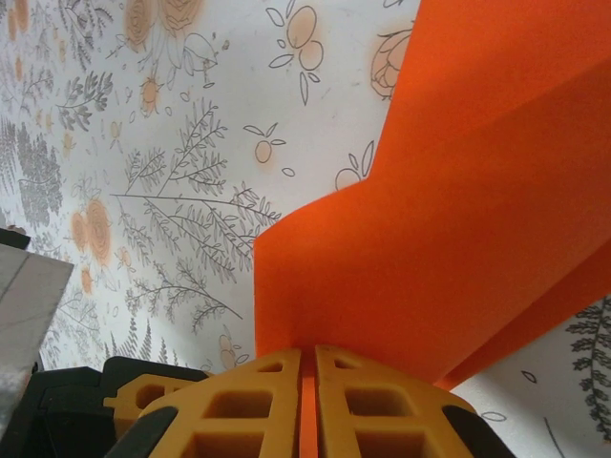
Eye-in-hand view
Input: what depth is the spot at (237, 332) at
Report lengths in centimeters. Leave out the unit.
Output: 16.1
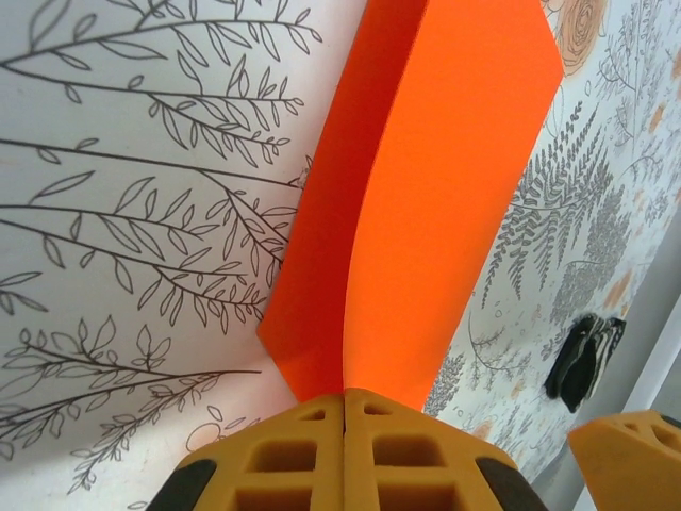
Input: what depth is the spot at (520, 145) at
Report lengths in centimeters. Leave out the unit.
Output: 14.9
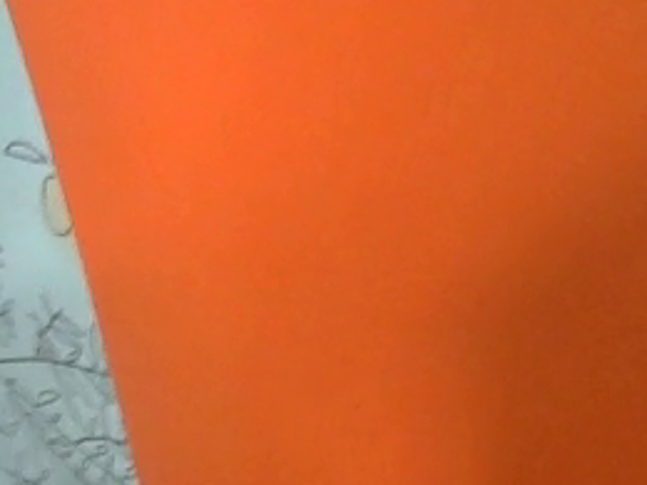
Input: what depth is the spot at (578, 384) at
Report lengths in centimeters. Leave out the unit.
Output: 7.3
